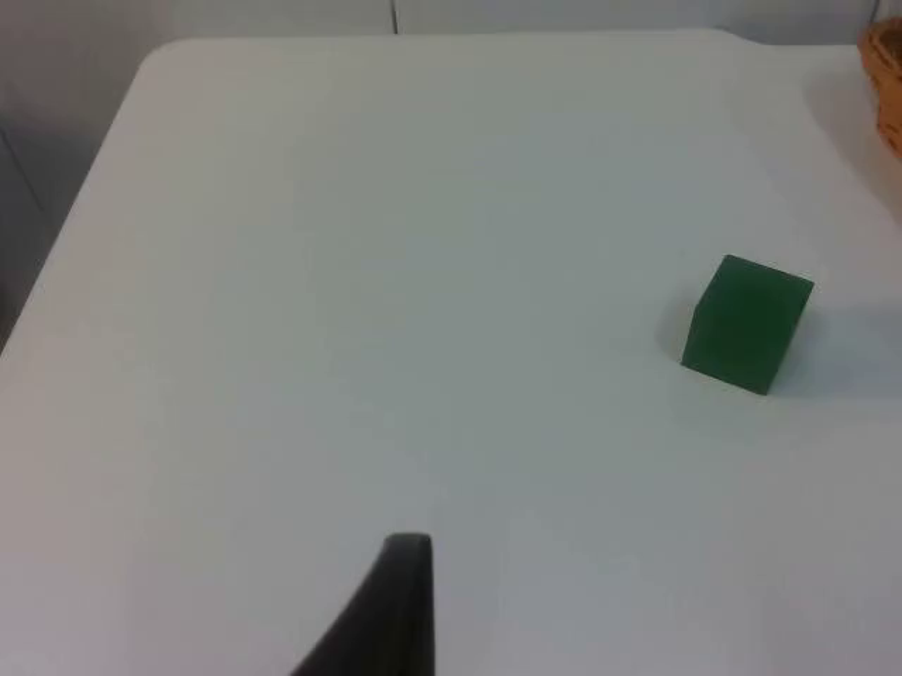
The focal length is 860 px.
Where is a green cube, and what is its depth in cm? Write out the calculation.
Pixel: (750, 309)
Endpoints: (720, 379), (766, 267)
Apparent size = sqrt((766 - 720)^2 + (379 - 267)^2) = 121 px
Real size: about 6.7 cm
Depth = focal length * real size / apparent size = 860 * 6.7 / 121 = 47.6 cm
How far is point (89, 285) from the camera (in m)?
0.562
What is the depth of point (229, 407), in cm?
49.3
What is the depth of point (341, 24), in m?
0.737
